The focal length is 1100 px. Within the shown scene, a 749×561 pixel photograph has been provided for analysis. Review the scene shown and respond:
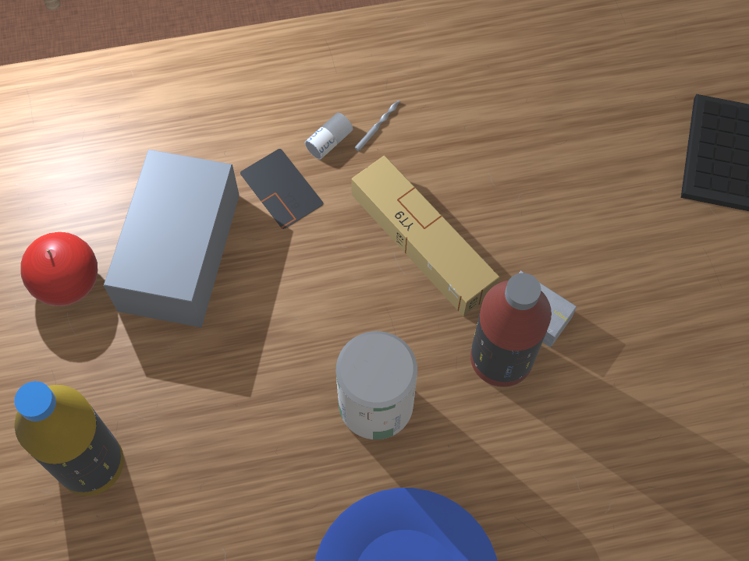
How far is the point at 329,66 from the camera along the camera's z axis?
1.261m

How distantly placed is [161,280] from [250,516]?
24.3cm

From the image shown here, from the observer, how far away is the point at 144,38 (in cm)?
211.0

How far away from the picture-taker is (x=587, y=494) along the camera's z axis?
41.74 inches

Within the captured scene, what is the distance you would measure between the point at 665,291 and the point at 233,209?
463 millimetres

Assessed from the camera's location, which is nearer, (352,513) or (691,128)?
(352,513)

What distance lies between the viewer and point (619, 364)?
3.657 ft

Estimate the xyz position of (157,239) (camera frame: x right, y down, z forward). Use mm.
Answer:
(-215, -41, 1094)

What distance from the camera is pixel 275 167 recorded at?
3.955 ft

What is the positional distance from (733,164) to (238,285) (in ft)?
1.801

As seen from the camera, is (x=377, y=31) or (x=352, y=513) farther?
(x=377, y=31)

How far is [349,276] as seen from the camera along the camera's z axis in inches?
45.39

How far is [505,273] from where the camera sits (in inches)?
45.49

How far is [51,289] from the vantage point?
1085 mm

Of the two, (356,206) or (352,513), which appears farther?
(356,206)

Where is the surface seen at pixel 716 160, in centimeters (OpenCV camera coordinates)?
(37.1, -13.1, 119.6)

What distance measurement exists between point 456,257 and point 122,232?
1.102 ft
